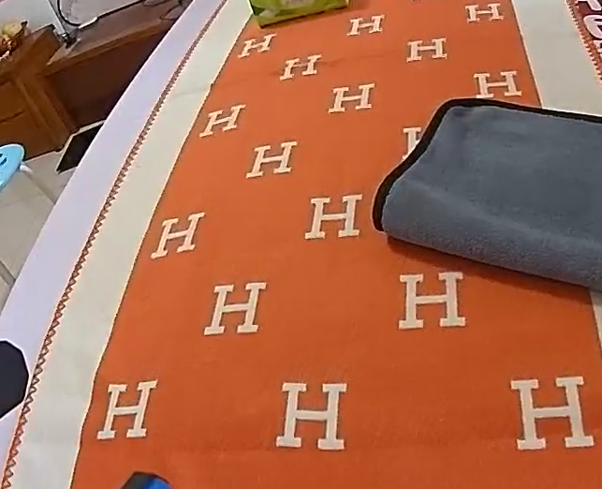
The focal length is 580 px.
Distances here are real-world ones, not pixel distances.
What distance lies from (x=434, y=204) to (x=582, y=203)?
11.2cm

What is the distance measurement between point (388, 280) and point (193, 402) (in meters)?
0.165

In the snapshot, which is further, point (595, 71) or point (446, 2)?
point (446, 2)

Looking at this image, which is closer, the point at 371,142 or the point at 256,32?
the point at 371,142

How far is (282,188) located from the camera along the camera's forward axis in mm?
520

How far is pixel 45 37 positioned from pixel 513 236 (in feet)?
8.729

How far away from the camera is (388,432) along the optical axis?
0.329 meters

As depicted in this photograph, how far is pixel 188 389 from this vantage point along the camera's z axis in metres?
0.402

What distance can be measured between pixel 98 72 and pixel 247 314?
2269 mm

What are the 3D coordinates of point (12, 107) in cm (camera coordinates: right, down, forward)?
(-136.2, -65.5, 238.5)

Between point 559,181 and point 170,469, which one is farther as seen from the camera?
point 559,181

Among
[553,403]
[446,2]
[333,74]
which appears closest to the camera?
[553,403]

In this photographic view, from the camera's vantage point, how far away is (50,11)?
8.091 feet

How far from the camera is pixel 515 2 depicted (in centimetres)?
65.0

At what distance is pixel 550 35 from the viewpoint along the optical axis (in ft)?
1.884

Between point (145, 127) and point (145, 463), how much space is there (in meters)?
0.447

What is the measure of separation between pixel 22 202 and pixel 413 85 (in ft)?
7.376

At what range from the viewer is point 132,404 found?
1.348 ft

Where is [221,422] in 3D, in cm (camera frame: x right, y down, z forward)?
(-5.7, 11.8, 37.4)

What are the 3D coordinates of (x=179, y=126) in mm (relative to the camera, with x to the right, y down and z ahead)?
(-148, -140, 666)

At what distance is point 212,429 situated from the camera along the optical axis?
37.2 centimetres

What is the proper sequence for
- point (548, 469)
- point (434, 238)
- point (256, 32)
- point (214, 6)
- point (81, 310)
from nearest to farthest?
point (548, 469) → point (434, 238) → point (81, 310) → point (256, 32) → point (214, 6)

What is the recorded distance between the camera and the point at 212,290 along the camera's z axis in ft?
1.508
